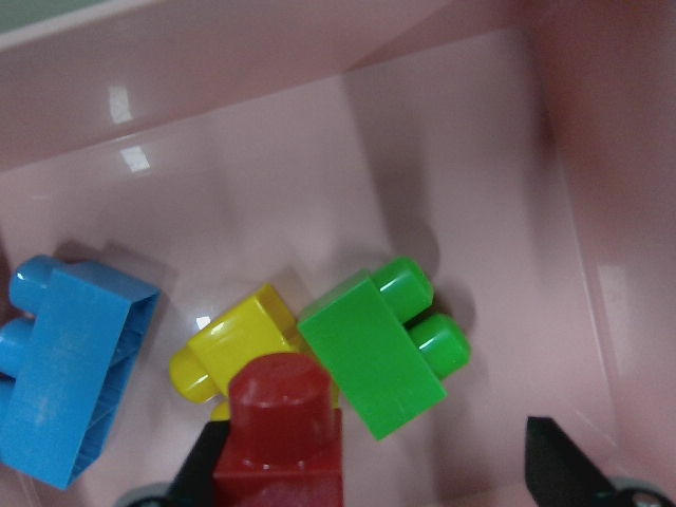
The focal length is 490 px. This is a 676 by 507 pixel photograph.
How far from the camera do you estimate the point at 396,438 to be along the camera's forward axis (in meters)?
0.250

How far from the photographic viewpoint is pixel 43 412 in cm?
21.7

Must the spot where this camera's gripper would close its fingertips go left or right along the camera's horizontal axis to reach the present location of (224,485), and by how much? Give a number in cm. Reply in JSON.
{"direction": "left", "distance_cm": 4.0}

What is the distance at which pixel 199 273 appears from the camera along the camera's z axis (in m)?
0.242

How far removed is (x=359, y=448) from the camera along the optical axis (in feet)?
0.824

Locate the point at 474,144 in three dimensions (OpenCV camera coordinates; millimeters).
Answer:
(64, -52, 234)

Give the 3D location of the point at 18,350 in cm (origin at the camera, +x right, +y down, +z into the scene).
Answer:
(-14.4, 4.3, 22.0)

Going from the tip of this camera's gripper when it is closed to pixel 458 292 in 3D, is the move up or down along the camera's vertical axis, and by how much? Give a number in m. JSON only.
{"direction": "up", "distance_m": 0.039}

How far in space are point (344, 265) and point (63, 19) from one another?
151 millimetres

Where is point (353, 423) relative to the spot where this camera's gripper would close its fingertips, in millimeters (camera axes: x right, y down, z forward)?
(-5, 29, 90)

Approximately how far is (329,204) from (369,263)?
35mm

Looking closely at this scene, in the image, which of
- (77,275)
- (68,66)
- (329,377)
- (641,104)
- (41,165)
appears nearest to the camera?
(329,377)

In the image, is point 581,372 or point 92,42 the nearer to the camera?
point 92,42

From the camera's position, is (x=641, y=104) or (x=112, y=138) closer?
(x=641, y=104)

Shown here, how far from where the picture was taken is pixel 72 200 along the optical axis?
0.782 feet

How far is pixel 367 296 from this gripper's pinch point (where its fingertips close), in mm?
63

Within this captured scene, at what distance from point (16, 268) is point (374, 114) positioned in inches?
7.02

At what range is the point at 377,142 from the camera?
0.234 meters

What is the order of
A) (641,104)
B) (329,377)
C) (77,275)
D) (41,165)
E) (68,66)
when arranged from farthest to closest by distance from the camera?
(41,165) → (77,275) → (641,104) → (68,66) → (329,377)

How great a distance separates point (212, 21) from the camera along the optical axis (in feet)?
0.484

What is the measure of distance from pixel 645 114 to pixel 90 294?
0.229 meters

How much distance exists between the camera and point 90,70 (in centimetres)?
15.8

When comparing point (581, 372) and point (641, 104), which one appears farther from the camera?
point (581, 372)

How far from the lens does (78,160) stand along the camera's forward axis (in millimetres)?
236

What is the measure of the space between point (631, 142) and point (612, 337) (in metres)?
0.099

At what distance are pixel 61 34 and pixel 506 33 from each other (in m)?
0.186

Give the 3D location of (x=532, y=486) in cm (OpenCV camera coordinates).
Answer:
(5.5, 6.7, 14.1)
